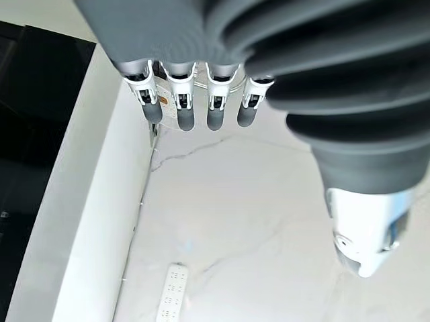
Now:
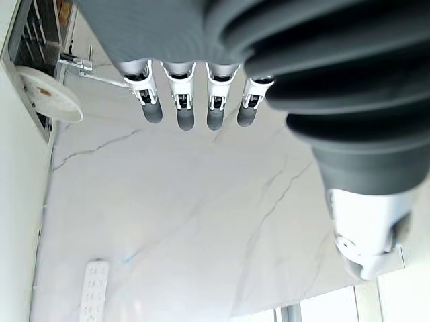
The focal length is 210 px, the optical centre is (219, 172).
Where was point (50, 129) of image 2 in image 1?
[155, 134]
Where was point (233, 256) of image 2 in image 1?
[316, 291]
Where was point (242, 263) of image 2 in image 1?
[327, 302]
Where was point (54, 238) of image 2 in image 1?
[144, 235]
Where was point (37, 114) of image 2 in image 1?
hidden
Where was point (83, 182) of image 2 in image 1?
[174, 185]
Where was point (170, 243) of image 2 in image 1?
[248, 261]
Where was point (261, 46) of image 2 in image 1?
on the gripper
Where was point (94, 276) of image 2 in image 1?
[174, 280]
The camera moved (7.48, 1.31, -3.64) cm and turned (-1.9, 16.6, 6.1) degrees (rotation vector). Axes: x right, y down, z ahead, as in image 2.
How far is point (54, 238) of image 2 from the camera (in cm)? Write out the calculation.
Match in image 1: (144, 235)
Lens distortion: small
With the camera's turn undone = (144, 235) rotated by (1.9, -16.6, -6.1) degrees = (75, 249)
Parallax in x = 75 - 54 = 21 px
Pixels from centre = 75 - 219 = -144 px
Depth = (focal length * move right - pixels from centre * move ahead) / parallax = (210 * 7.48 - (-144) * (-3.64)) / 21 = (1570.8 - 524.16) / 21 = 1046.64 / 21 = 49.8 cm
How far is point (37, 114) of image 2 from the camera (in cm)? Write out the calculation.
Match in image 1: hidden, so can't triangulate
Estimated depth: about 39.6 cm
